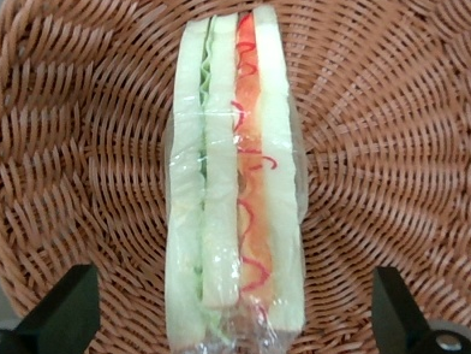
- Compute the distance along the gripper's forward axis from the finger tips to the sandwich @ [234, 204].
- Looking down the gripper's axis, the fingertips are behind the sandwich @ [234, 204] by 0.009 m.
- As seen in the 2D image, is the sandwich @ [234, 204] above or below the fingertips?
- In the 2D image, the sandwich @ [234, 204] is above the fingertips.
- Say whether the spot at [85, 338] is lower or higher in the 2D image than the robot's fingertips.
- The spot at [85, 338] is lower in the 2D image.
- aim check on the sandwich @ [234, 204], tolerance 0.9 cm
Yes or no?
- no
